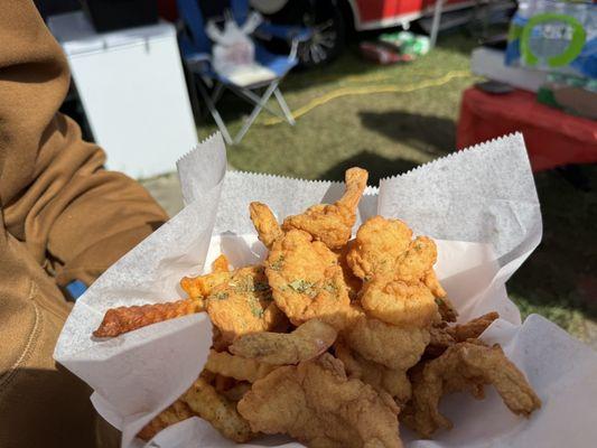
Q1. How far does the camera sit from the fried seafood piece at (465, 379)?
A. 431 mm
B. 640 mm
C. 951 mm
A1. A

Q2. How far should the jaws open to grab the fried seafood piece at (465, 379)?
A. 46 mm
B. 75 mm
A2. A

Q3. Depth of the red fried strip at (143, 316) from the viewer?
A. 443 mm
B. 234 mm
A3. A

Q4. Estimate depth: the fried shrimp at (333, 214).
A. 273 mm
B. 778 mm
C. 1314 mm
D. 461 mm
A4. D

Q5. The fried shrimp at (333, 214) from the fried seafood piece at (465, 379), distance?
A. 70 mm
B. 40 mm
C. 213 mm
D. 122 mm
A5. D

